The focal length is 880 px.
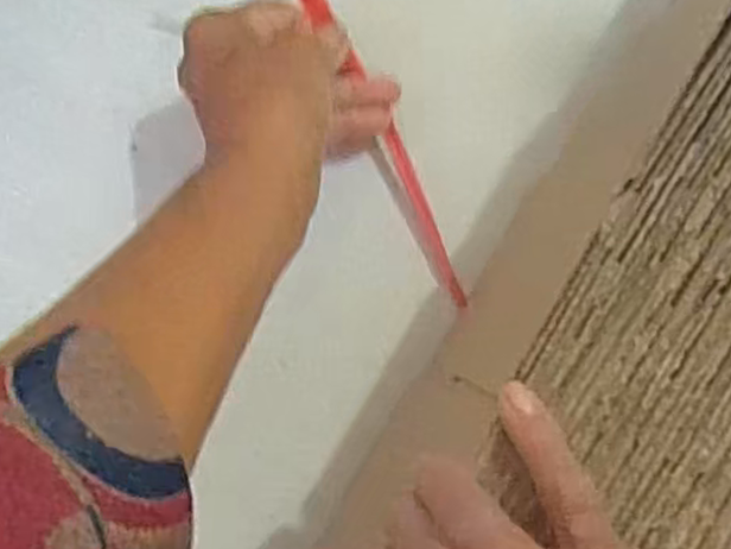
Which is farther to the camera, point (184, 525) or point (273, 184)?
point (273, 184)

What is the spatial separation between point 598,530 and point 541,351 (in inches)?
2.38

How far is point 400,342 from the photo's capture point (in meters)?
0.42

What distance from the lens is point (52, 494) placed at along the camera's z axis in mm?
199

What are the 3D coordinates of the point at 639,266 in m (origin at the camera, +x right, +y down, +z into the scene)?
(0.092, -0.003, 0.295)

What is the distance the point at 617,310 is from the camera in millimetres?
294

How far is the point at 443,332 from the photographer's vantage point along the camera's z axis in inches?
16.64

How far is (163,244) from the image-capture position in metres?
0.27

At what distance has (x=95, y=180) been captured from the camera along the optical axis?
438 millimetres

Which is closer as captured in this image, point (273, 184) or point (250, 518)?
point (273, 184)

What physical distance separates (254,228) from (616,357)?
12.9 cm

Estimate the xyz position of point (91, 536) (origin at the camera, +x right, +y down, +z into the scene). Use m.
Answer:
(-0.062, 0.060, 0.202)

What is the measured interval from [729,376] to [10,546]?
223mm

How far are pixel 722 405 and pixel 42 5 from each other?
368 mm

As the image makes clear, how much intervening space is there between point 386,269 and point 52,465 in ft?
0.80

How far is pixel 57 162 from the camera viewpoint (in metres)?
0.44

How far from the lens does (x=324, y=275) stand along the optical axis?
0.43m

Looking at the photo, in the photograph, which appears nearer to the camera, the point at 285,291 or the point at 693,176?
the point at 693,176

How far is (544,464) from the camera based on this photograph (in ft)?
0.90

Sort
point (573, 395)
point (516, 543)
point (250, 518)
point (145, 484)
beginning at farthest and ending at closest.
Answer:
1. point (250, 518)
2. point (573, 395)
3. point (516, 543)
4. point (145, 484)

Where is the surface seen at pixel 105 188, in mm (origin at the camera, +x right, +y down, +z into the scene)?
(-129, -42, 437)

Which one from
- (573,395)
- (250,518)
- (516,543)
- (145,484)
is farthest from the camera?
(250,518)

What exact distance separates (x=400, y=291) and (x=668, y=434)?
166 mm
